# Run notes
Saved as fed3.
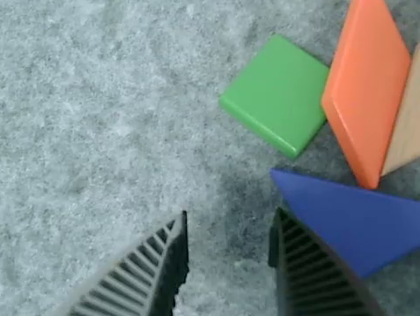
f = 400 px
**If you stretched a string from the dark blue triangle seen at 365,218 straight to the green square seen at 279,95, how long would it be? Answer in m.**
0.047 meters

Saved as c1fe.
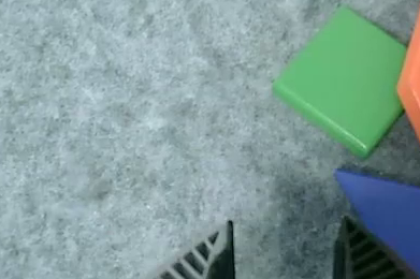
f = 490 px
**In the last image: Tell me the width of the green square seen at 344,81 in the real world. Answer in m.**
0.033 meters

